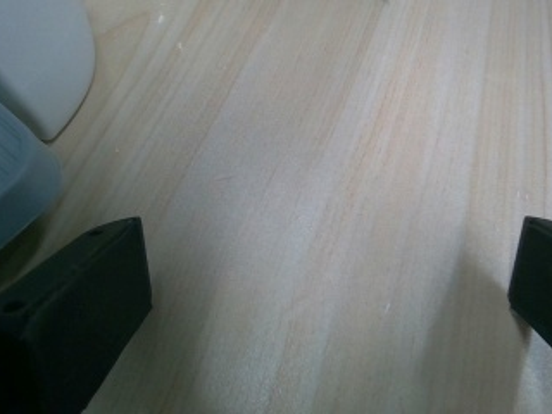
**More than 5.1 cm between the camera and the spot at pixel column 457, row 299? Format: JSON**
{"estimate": true}

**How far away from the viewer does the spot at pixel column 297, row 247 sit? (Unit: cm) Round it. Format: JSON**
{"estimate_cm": 10}

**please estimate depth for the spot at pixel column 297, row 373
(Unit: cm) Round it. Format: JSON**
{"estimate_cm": 9}

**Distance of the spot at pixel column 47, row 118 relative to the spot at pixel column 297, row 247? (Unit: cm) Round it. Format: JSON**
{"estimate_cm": 8}

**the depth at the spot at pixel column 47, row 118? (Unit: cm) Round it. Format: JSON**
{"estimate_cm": 11}

